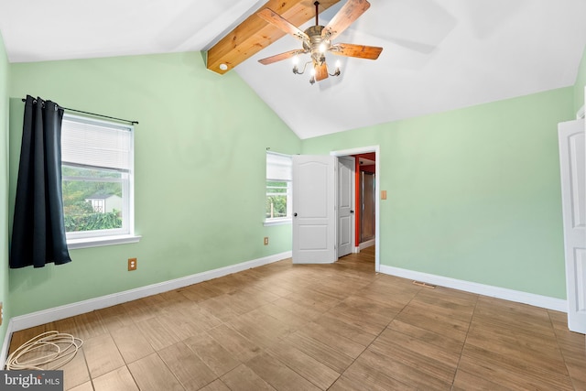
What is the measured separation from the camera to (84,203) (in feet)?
8.60

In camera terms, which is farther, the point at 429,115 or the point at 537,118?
the point at 429,115

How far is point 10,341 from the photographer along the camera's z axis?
2.03 m

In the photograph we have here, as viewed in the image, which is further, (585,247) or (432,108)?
(432,108)

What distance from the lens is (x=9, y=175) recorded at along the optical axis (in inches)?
84.2

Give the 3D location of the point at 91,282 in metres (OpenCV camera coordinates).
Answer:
(-2.12, 0.91, 2.57)

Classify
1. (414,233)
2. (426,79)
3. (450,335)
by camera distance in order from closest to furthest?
(450,335)
(426,79)
(414,233)

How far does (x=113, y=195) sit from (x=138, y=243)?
0.62 metres

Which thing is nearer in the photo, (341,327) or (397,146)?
(341,327)

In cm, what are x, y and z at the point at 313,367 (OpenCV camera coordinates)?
(15, 123, 175)

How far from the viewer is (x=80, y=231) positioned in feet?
8.51

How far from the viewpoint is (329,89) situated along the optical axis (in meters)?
3.67

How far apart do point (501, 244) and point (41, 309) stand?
4.93 metres

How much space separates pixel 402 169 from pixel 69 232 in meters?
4.23

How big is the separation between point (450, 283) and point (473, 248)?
56cm

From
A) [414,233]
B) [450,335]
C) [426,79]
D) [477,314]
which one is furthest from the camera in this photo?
[414,233]

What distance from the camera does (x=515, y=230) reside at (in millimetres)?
2867

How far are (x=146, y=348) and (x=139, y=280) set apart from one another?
1.16 m

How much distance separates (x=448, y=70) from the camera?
2.83 meters

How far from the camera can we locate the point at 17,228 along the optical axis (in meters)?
2.12

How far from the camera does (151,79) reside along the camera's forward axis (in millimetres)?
2996

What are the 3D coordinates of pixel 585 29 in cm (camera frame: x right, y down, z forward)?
(254, -144, 213)

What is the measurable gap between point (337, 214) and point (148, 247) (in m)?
3.07
